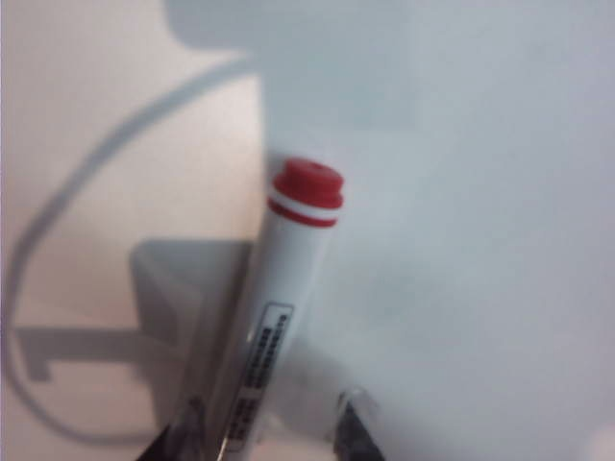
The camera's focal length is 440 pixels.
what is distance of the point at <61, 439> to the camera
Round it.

0.13 meters

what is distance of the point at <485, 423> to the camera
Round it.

0.12 meters

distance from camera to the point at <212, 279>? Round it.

0.11 meters

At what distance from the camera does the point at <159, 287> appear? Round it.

0.11 meters

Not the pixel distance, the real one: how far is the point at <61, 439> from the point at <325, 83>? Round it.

0.13 meters

